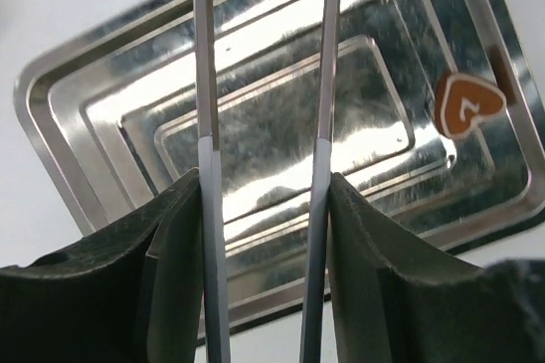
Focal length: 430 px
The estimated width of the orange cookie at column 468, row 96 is 4.0 cm.
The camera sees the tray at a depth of 31.4 cm.
